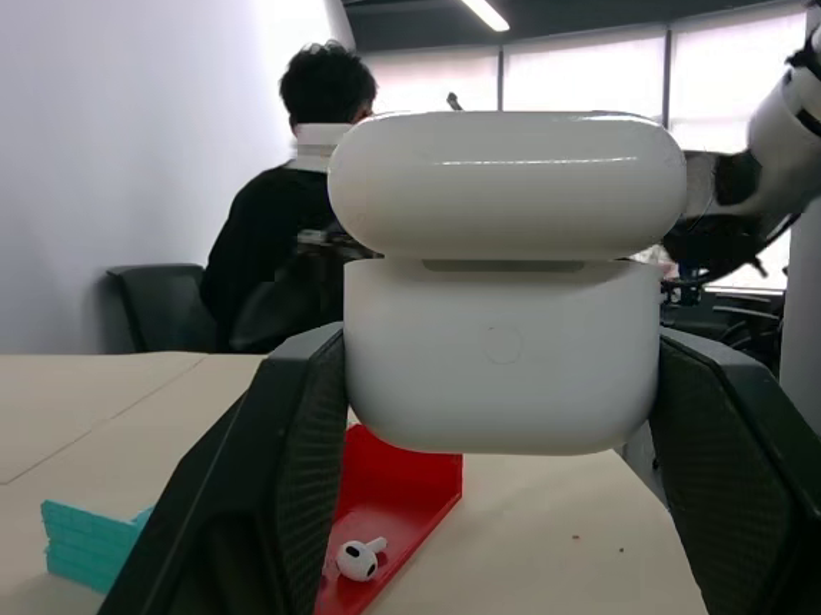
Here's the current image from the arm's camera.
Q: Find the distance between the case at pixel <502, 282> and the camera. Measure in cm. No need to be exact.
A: About 9 cm
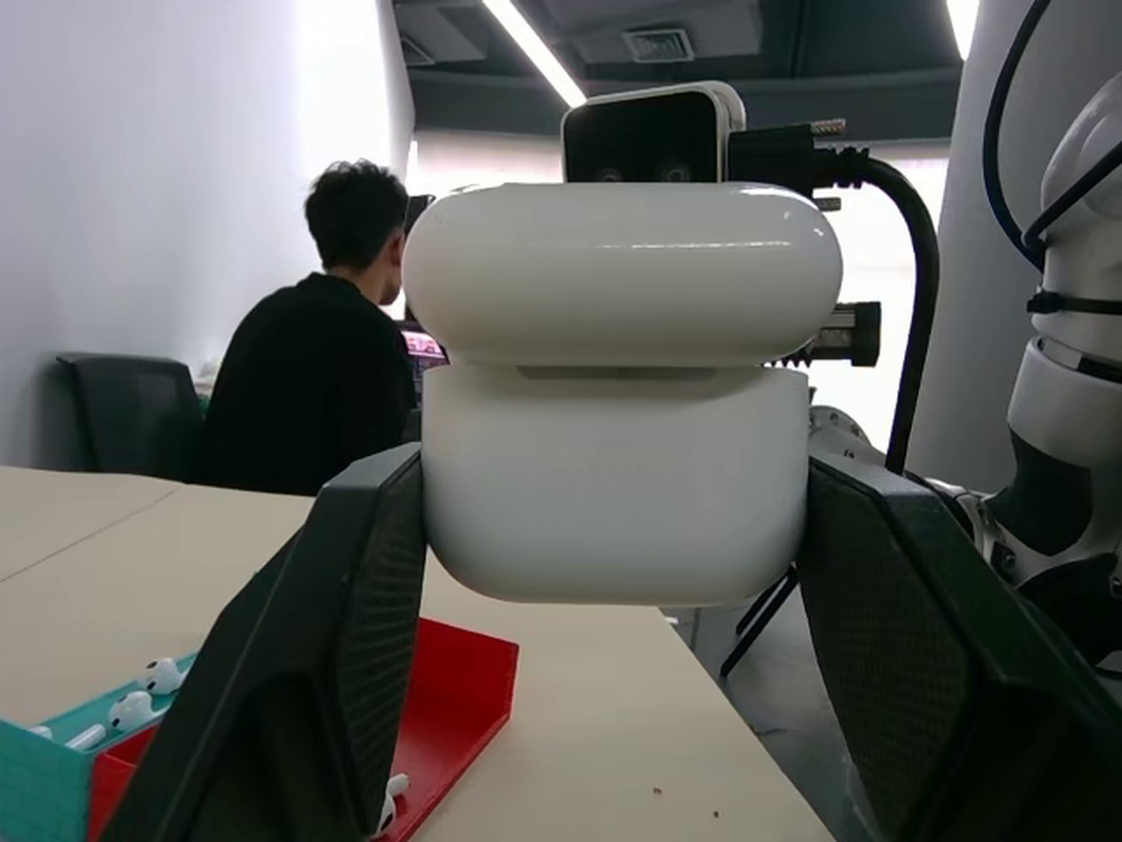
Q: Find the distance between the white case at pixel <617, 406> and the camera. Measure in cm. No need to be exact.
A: About 9 cm
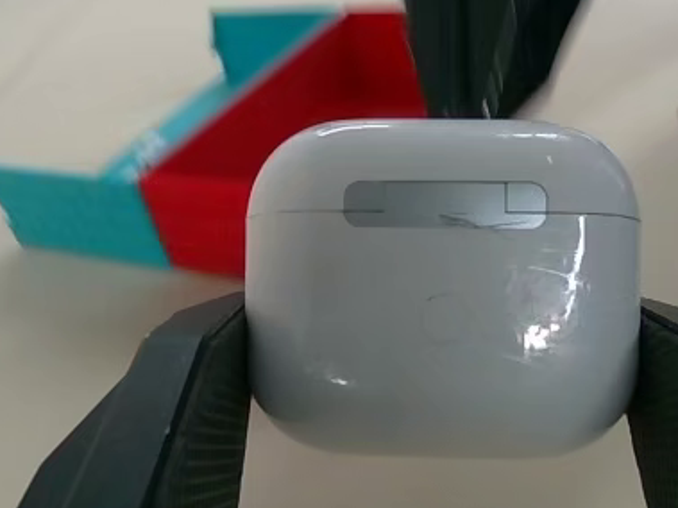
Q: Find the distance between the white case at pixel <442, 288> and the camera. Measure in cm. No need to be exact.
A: About 9 cm
